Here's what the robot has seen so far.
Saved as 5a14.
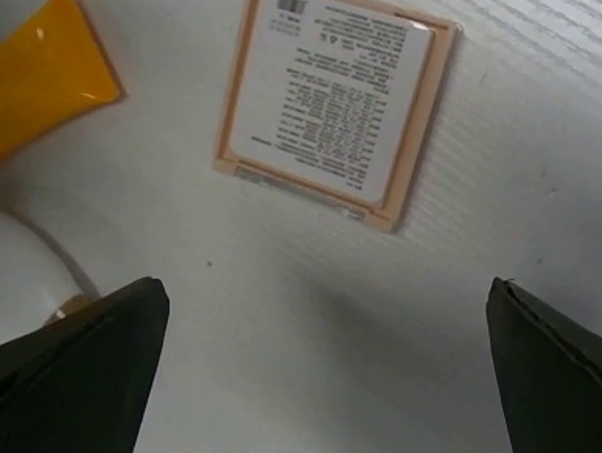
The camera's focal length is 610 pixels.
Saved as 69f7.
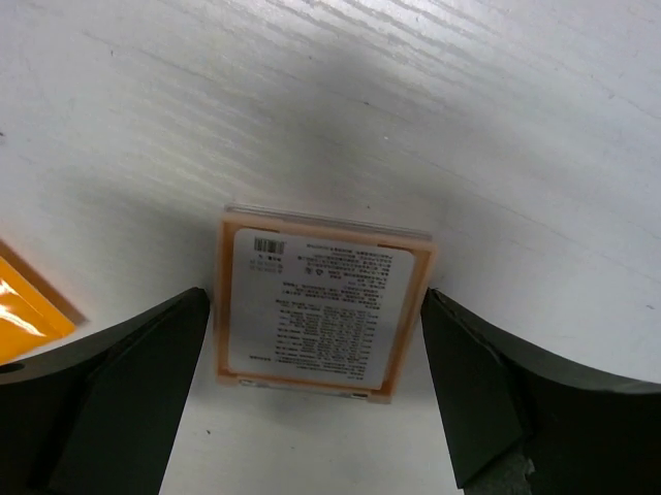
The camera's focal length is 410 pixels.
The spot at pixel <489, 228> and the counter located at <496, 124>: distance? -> 3.5 cm.
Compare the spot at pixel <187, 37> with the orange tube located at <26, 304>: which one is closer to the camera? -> The spot at pixel <187, 37>.
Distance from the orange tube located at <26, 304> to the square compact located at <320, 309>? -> 10.4 cm.
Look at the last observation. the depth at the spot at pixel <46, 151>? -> 12.6 cm.
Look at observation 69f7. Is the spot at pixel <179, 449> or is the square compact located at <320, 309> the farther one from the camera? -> The spot at pixel <179, 449>.
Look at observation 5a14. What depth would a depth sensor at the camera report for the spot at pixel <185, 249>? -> 24.6 cm.
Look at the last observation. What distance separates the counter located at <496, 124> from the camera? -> 12.3 cm.
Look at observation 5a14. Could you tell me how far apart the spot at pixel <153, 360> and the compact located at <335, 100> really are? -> 10.0 cm.
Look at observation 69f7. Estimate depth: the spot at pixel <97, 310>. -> 15.2 cm.
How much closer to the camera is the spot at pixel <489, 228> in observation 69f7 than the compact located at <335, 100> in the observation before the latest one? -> 6.0 cm.
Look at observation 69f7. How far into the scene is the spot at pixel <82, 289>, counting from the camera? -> 14.8 cm.
